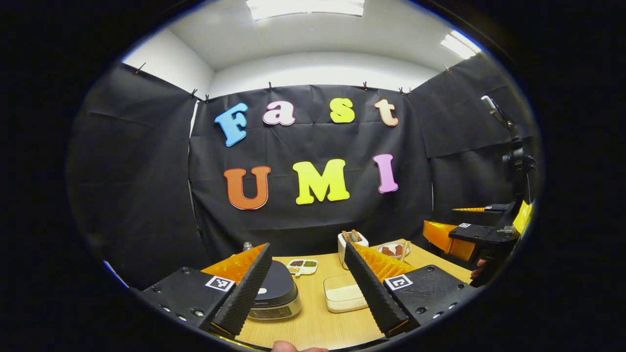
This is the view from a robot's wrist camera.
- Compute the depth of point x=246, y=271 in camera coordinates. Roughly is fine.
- Point x=246, y=271 sits 3 inches from the camera.
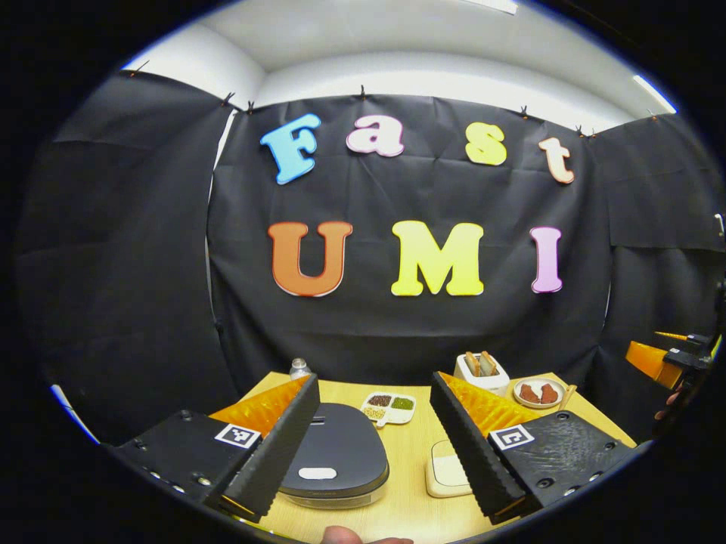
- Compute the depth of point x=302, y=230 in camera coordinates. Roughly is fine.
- Point x=302, y=230 sits 33 inches from the camera.
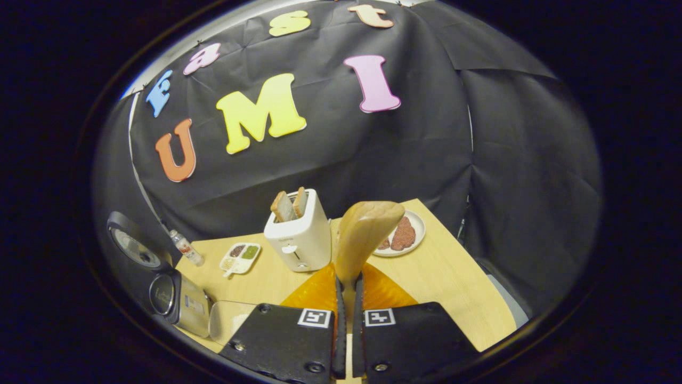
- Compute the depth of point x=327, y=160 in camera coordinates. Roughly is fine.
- Point x=327, y=160 sits 26 inches from the camera.
